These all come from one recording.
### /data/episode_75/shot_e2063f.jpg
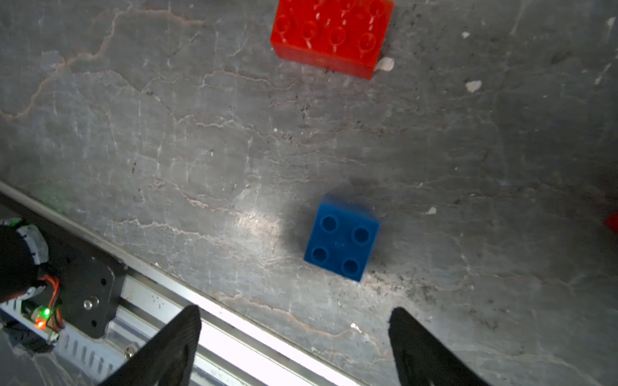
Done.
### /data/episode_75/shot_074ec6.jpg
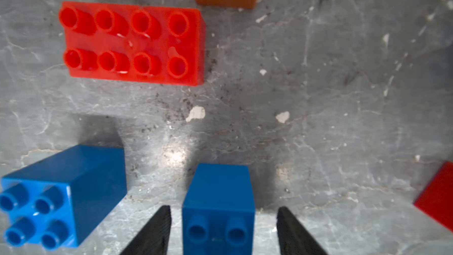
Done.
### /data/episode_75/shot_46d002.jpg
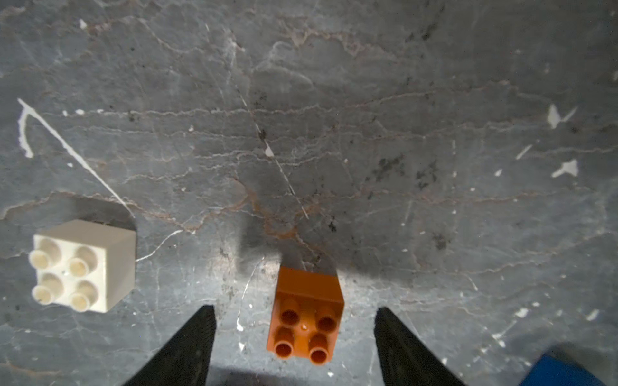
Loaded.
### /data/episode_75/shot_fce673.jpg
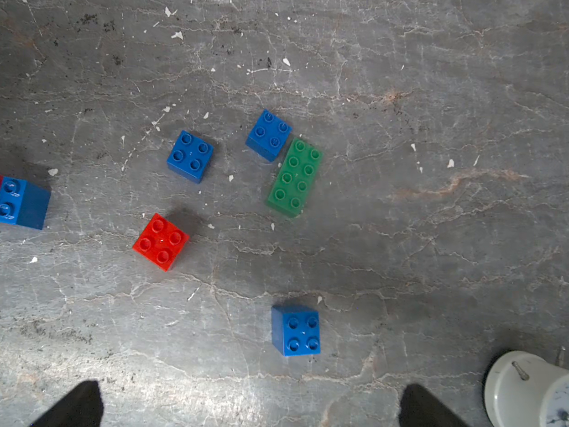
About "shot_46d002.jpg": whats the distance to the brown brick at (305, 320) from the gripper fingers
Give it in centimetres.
Roughly 0.5 centimeters
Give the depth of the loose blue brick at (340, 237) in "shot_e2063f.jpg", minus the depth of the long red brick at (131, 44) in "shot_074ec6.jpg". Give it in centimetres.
2.8 centimeters
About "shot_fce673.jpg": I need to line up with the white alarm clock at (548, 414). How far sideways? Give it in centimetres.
25.6 centimeters right
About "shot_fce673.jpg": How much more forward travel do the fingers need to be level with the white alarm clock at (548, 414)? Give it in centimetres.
Roughly 11.0 centimeters
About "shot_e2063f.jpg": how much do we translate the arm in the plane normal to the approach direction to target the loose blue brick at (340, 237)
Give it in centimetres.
2.1 centimeters right and 1.9 centimeters up
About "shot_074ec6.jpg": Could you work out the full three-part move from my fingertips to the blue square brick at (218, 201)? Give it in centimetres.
0.4 centimeters left, 2.3 centimeters up and 1.1 centimeters back
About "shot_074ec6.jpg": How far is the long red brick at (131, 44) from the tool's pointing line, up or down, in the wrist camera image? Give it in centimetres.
8.0 centimeters up
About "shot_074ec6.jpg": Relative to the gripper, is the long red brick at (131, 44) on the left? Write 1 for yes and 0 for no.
1
